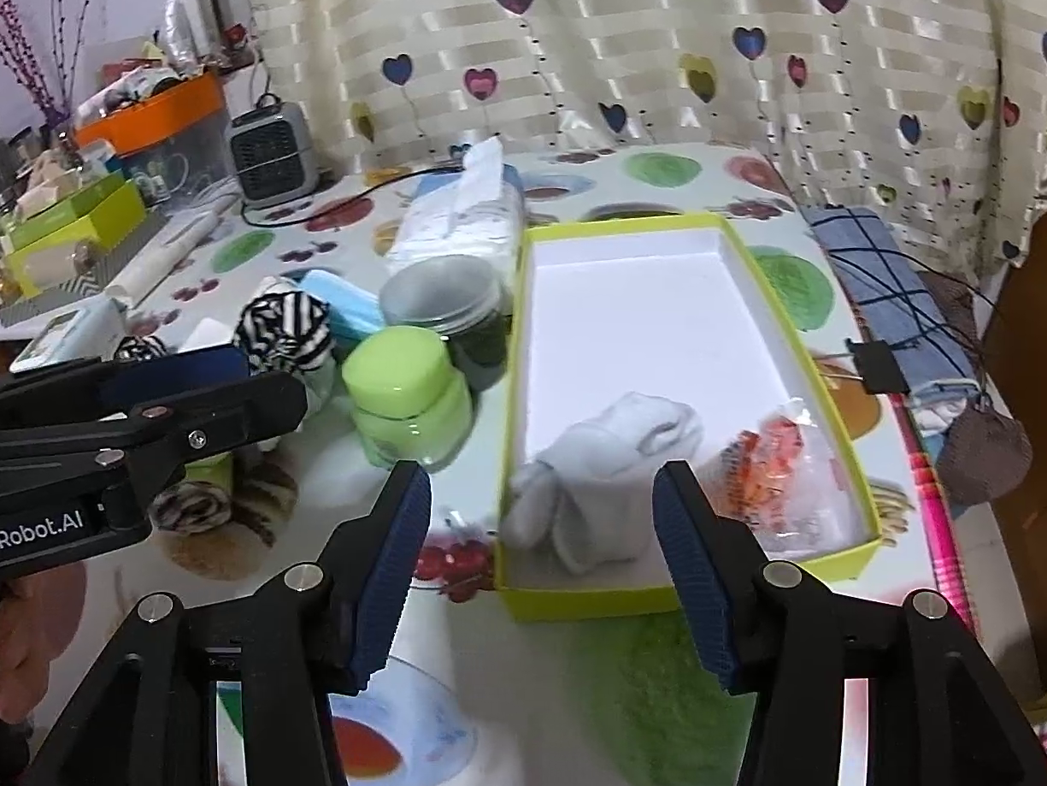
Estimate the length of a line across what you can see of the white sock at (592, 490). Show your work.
Actual span ≈ 7.3 cm
Endpoints: (558, 560), (640, 393)
Span in pixels = √((640 − 558)² + (560 − 393)²) = 186 px
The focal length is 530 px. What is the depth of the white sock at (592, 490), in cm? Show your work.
Depth = focal length × actual span / span in pixels = 530 × 7.3 / 186 = 20.8 cm
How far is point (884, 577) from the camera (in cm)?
17.5
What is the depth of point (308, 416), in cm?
30.3
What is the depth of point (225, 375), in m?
0.17
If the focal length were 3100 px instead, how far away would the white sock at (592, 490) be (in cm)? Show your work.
Depth = focal length × actual span / span in pixels = 3100 × 7.3 / 186 = 121.7 cm
